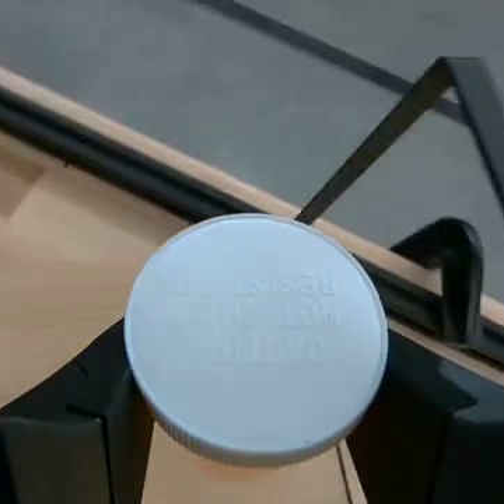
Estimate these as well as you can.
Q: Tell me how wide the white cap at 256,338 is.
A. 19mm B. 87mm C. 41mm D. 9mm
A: C
